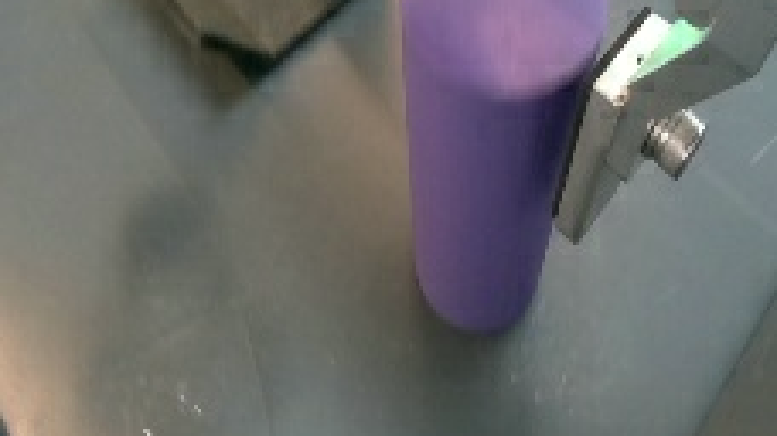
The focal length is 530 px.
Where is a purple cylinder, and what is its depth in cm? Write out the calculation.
Location: (506, 5)
Edge pixels: (407, 119), (570, 119)
Size in pixels = 570 − 407 = 163 px
Real size ≈ 4.1 cm
Distance from the camera = focal length × real size / size in pixels = 530 × 4.1 / 163 = 13.3 cm
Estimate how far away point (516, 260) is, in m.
0.163
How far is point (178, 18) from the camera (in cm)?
21.9
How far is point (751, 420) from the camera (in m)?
0.162
